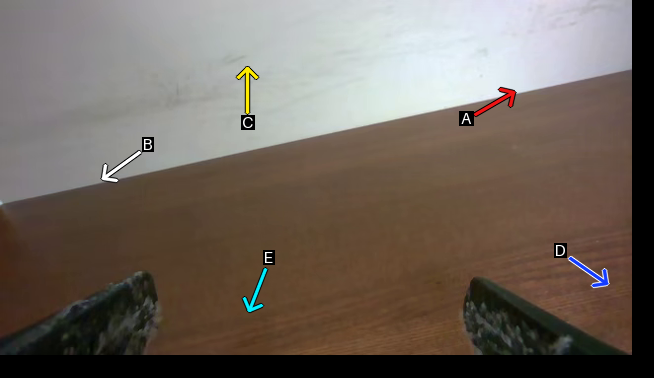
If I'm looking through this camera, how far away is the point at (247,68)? 55.5 cm
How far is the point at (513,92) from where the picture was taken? 63.5 cm
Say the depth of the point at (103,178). 61.8 cm
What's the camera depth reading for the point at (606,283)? 26.1 cm
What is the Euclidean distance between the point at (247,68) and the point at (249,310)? 40.9 cm
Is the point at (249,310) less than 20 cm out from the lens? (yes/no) no
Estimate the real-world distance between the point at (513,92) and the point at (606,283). 48.0 cm
